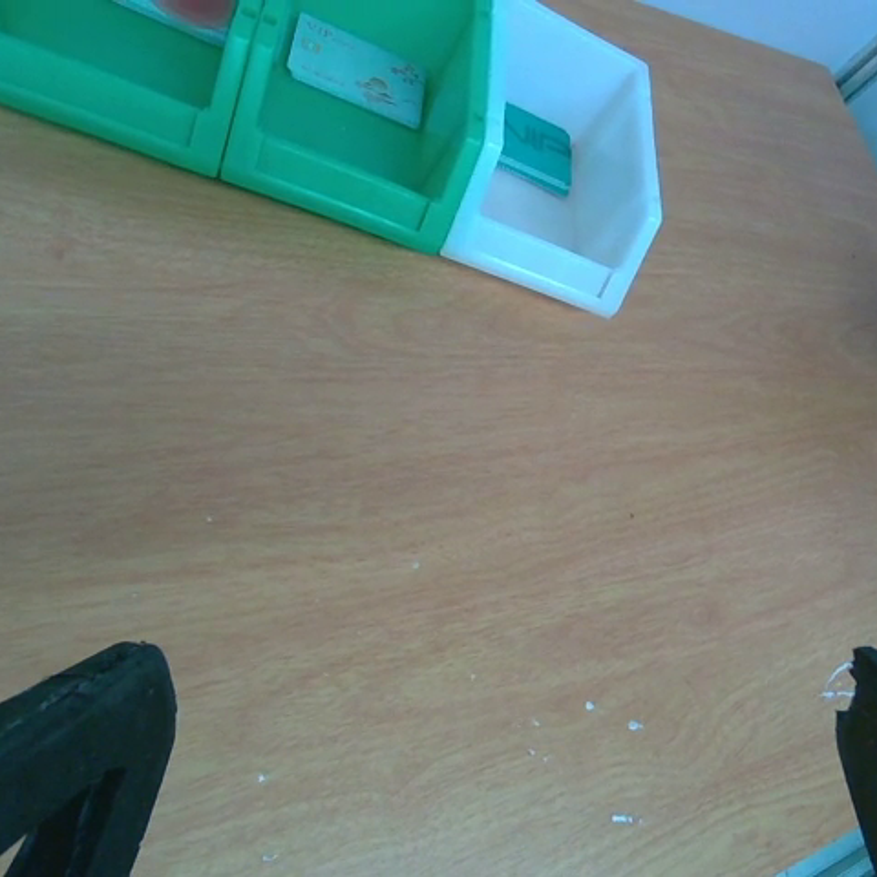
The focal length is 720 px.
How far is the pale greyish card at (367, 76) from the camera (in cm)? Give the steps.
Real size ≈ 8.8 cm
Edges: (293, 43), (423, 101)
Size in pixels = √((423 − 293)² + (101 − 43)²) = 142 px
Distance = focal length × real size ÷ size in pixels = 720 × 8.8 ÷ 142 = 44.6 cm
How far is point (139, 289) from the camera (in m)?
0.343
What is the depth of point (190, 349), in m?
0.343
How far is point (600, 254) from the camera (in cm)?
46.6
